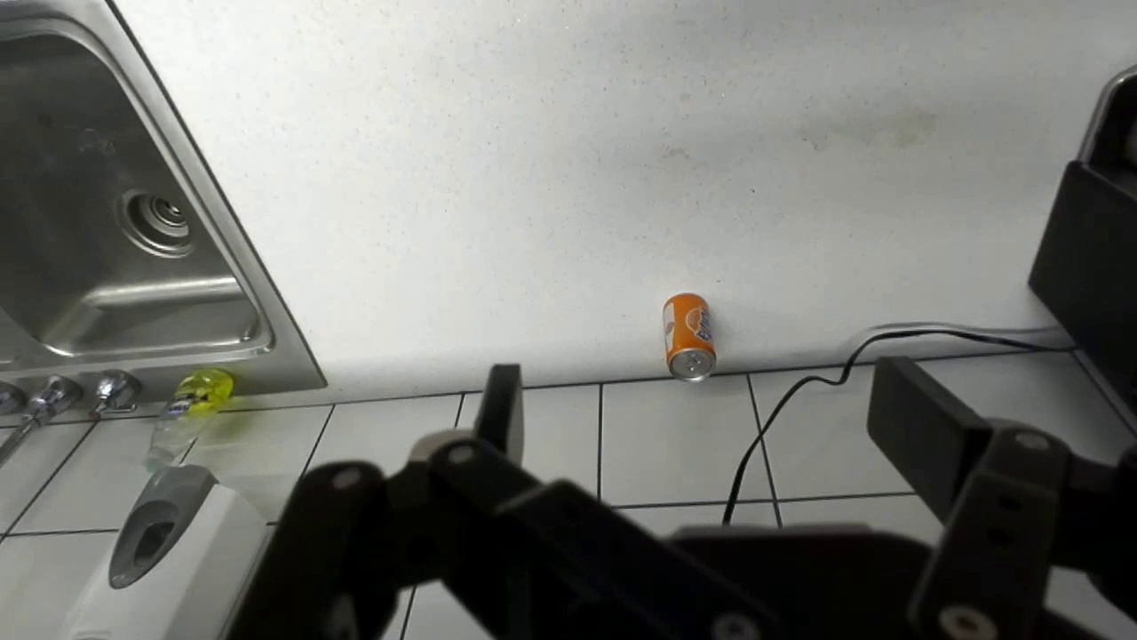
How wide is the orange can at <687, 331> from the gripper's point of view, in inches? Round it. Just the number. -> 2
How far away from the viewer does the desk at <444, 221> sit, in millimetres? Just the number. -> 755
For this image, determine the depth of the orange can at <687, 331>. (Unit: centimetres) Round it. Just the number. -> 75
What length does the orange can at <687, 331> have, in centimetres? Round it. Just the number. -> 11
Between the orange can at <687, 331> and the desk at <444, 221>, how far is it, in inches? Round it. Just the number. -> 12
